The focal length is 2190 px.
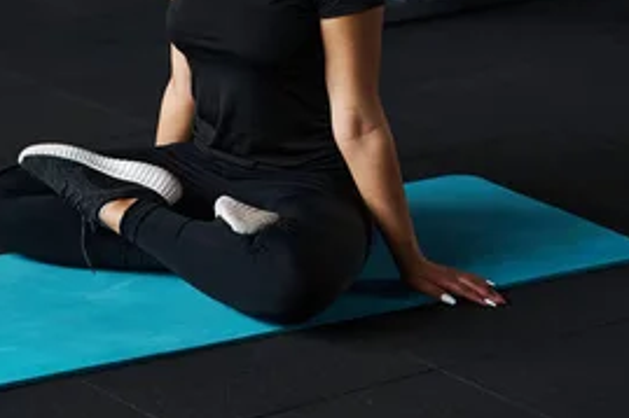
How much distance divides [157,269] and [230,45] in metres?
0.35

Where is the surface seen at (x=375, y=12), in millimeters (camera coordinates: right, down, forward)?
(83, -269, 3008)

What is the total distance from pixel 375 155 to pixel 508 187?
26.6 inches

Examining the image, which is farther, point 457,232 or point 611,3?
point 611,3

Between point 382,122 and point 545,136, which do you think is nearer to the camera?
point 382,122

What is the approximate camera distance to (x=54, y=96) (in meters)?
4.08

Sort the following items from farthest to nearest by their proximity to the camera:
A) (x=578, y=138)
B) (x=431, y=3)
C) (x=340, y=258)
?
1. (x=431, y=3)
2. (x=578, y=138)
3. (x=340, y=258)

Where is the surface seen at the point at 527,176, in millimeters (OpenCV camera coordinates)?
(358, -56, 3724)

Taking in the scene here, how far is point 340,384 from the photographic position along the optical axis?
2.86 m

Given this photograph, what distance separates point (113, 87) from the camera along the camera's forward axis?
4.15 meters

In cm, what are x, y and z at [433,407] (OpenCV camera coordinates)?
(15, 25, 281)

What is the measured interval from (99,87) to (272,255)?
1293 mm

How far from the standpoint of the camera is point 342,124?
119 inches

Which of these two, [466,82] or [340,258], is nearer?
[340,258]

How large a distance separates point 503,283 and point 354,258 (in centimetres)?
29

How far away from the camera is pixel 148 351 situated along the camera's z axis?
2.91 meters

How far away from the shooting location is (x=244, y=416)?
109 inches

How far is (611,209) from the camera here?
11.7 ft

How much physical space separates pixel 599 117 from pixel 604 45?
0.53 m

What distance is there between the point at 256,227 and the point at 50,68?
1398 mm

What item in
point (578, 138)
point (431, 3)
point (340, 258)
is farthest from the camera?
point (431, 3)

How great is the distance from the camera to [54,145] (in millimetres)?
3207

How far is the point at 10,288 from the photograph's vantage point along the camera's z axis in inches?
123
